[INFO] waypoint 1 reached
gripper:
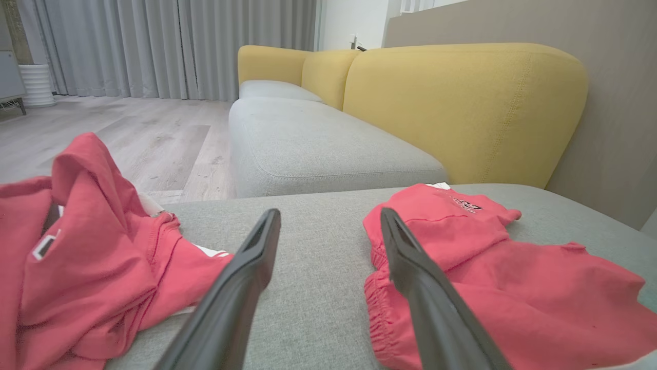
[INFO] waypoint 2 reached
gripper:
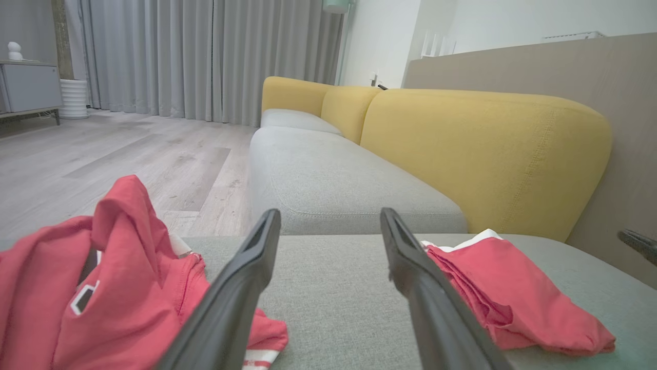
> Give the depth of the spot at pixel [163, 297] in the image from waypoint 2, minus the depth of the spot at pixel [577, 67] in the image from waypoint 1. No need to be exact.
-42 centimetres
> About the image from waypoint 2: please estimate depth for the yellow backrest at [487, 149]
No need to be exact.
71 centimetres
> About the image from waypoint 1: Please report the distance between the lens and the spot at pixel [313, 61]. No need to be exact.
214 centimetres
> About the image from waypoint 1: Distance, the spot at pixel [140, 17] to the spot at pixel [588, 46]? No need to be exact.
368 centimetres
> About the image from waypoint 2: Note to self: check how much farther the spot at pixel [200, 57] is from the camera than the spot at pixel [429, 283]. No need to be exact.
286 centimetres
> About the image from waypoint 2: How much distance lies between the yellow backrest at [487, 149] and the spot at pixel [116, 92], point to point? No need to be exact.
382 centimetres
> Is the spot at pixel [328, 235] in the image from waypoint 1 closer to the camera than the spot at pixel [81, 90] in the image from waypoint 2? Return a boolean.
true
